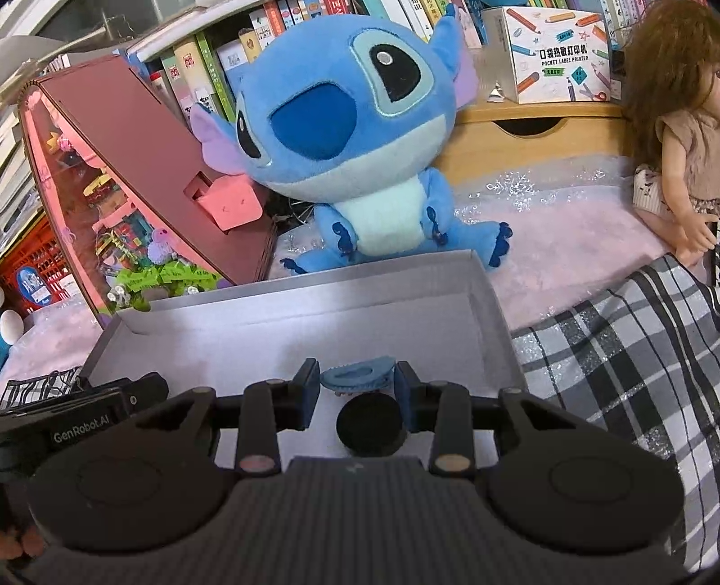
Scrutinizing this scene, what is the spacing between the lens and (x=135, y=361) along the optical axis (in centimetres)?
22.8

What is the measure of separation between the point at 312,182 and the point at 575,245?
7.66 inches

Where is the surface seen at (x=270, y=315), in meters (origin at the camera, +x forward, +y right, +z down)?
(0.223, -0.059, 0.019)

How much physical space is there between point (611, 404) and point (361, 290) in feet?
0.519

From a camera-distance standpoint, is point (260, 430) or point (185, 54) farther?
point (185, 54)

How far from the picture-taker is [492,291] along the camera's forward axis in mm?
160

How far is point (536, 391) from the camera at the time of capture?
0.482 ft

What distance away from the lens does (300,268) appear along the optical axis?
0.230 m

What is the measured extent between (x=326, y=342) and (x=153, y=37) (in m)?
0.327

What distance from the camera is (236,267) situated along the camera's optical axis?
24.0 centimetres

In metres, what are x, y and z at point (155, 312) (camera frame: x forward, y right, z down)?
(0.239, -0.164, 0.021)

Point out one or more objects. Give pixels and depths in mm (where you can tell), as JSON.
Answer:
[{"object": "blue clip", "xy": [357, 377]}, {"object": "grey box", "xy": [490, 310], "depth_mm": 162}]

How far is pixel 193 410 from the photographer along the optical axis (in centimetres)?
7.3

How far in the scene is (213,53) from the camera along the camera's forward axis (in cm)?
24.3

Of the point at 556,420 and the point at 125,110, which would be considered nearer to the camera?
the point at 556,420

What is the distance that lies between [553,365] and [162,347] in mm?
272

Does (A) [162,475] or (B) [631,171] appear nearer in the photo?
(A) [162,475]

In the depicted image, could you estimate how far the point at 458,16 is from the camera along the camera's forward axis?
18.5cm
